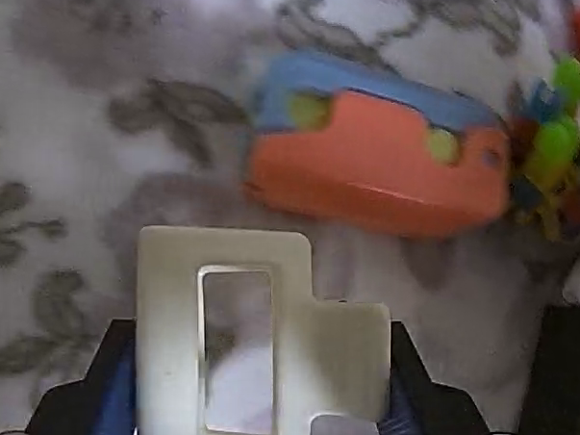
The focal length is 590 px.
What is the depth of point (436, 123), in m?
0.150
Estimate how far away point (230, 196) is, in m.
0.156
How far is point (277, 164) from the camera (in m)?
0.137
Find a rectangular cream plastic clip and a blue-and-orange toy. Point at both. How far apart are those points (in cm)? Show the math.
Rectangular cream plastic clip: pixel (327, 345), depth: about 10.9 cm
Blue-and-orange toy: pixel (375, 149), depth: about 14.3 cm
Gap in the image plane: about 4.2 cm
Depth gap = 14.3 - 10.9 = 3.4 cm
Total distance = sqrt(gap in the image plane^2 + depth gap^2) = sqrt(4.2^2 + 3.4^2) = 5.4 cm
